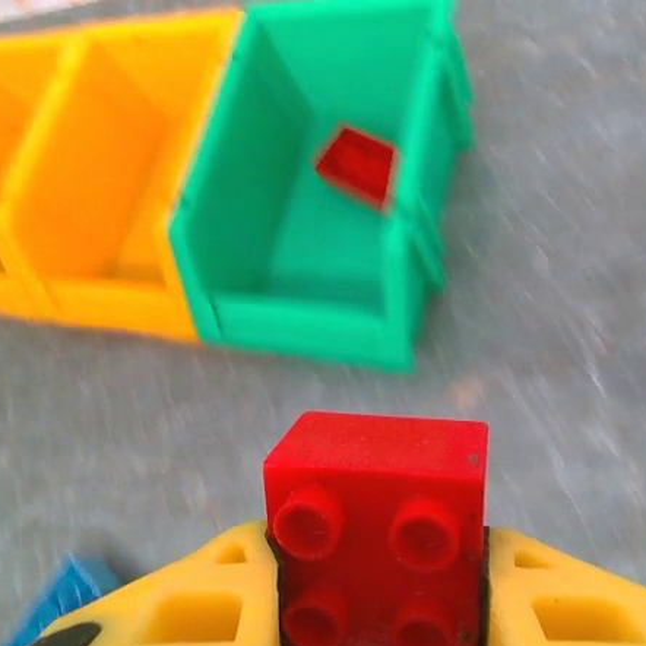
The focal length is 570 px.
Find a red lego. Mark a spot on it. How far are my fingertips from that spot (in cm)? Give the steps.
Where the fingertips would meet: at (392, 560), depth ≈ 9.3 cm
Red lego: at (376, 497), depth ≈ 8.2 cm
Ahead = object depth − fingertip depth = 8.2 − 9.3 = -1.1 cm
Right of the fingertips ≈ -0.2 cm
Down from the fingertips ≈ -1.3 cm
Straight-line distance = √(ahead² + right² + down²) = √((-1.1)² + (-0.2)² + (-1.3)²) = 1.7 cm
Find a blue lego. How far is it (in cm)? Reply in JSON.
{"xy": [84, 578], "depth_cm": 29.4}
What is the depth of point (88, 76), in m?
0.350
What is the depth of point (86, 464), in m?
0.345
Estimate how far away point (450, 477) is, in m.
0.080
